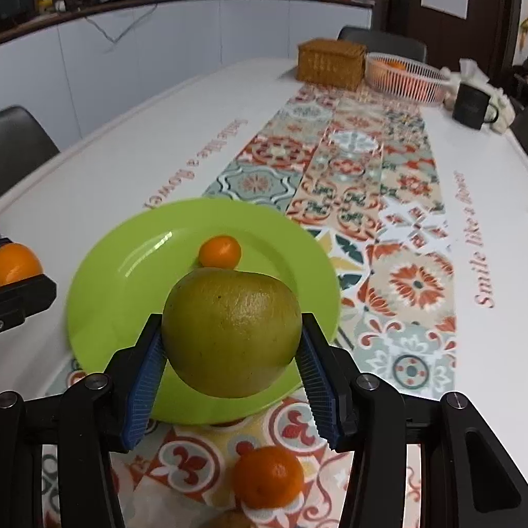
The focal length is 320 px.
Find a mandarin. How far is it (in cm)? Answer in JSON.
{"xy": [267, 476], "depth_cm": 12.9}
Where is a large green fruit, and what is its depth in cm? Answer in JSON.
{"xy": [232, 332], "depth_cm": 8.8}
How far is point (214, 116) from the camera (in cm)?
55.1
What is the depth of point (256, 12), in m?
1.53
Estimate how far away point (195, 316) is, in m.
0.09
